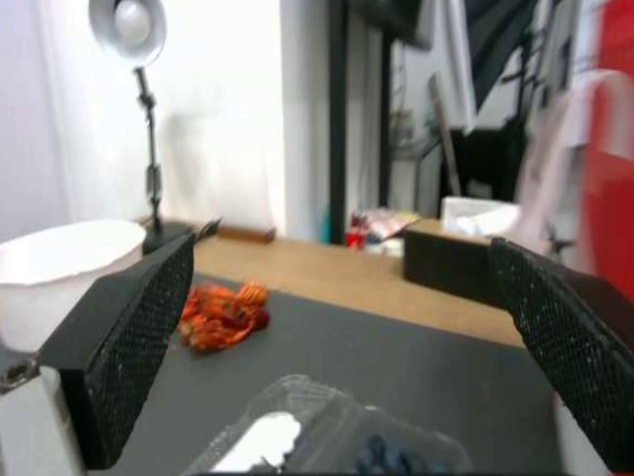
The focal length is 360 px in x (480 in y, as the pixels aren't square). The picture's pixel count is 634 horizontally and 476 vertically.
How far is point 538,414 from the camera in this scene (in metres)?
0.385

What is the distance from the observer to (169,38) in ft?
3.030

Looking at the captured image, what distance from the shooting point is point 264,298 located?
591 millimetres

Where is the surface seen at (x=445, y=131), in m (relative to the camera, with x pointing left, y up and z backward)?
(-0.892, 0.556, -2.472)

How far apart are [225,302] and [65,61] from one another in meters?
0.971

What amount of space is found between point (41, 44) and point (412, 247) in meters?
1.251

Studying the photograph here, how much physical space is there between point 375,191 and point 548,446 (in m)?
1.188

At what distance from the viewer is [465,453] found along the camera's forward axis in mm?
346

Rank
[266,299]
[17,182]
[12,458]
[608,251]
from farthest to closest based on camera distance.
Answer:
1. [17,182]
2. [266,299]
3. [608,251]
4. [12,458]

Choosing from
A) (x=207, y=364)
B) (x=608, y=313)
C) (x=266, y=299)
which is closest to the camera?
(x=608, y=313)

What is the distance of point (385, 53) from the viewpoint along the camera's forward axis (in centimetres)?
136.7

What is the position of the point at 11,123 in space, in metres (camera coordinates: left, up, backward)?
(0.945, 0.265, -1.067)

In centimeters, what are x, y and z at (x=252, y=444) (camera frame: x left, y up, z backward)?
(5.8, -14.0, -32.1)

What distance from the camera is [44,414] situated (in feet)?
0.196

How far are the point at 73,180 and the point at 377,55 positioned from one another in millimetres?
1143

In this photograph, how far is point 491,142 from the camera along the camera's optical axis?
2.464 m

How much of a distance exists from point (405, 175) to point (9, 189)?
161.3cm

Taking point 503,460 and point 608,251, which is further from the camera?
point 503,460

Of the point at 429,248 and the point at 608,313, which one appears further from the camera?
the point at 429,248

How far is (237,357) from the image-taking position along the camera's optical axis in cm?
48.1

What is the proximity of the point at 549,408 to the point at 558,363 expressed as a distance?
37.9 cm

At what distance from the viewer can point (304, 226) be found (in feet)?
3.307
